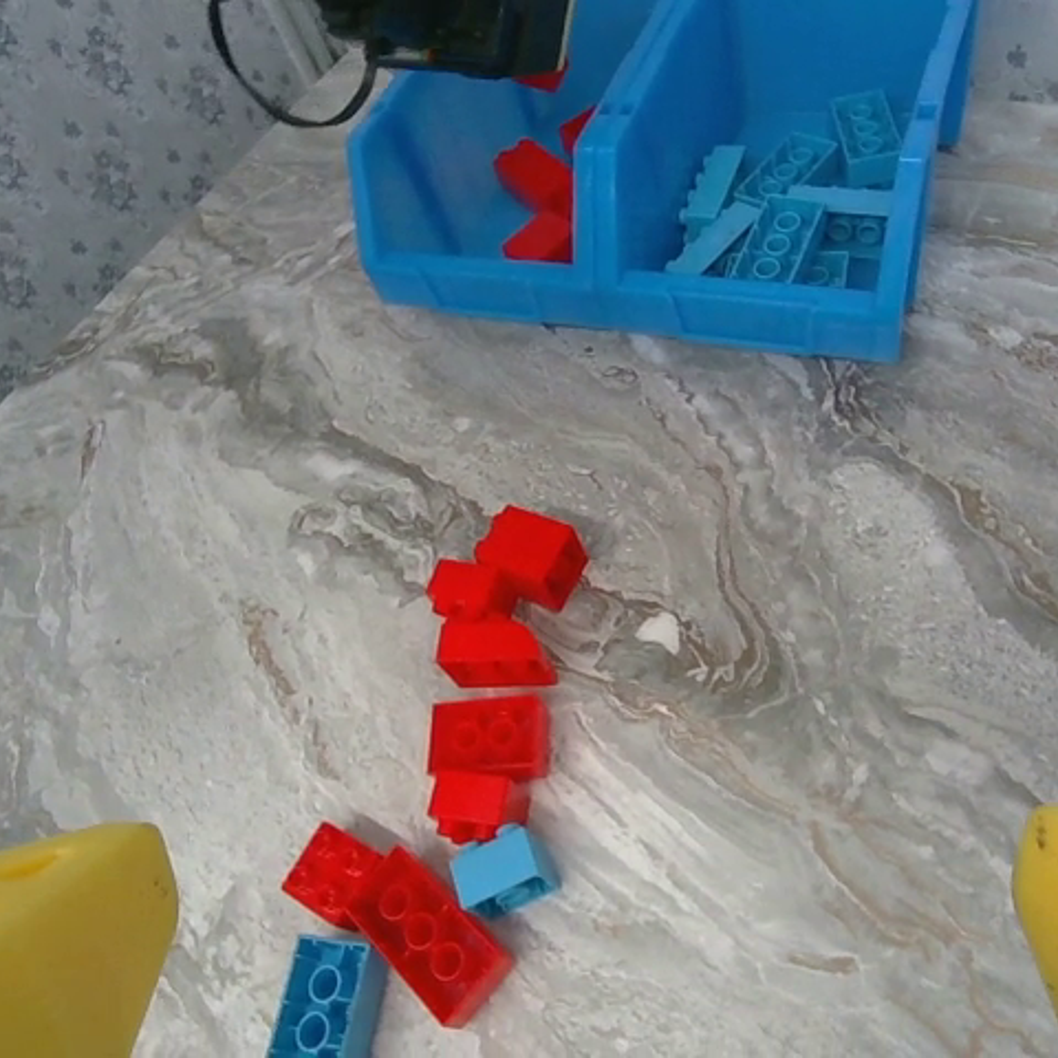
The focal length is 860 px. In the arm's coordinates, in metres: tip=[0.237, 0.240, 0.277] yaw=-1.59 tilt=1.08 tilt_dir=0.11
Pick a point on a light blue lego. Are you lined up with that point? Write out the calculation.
Light blue lego: pixel (329, 1008)
Where the gripper would land if it went straight down: (778, 1047)
Error right in the picture ≈ -0.164 m
Error up in the picture ≈ 0.017 m
Picture right, in the arm's axes = (cos(yaw), sin(yaw)) = (cos(-1.59), sin(-1.59)) = (-0.019, -1.000)
Picture up, in the arm's axes = (-sin(yaw), cos(yaw)) = (1.000, -0.019)
Move = error right × picture right + error up × picture up = -0.164 × (-0.019, -1.000) + 0.017 × (1.000, -0.019) = (0.020, 0.164) m
New position = tip + move = (0.237, 0.240) + (0.020, 0.164) = (0.257, 0.404) m
Distance to move = √(0.020² + 0.164²) = 0.165 m
Lined up (within 0.02 m)? 0.165 ≥ 0.02, so no
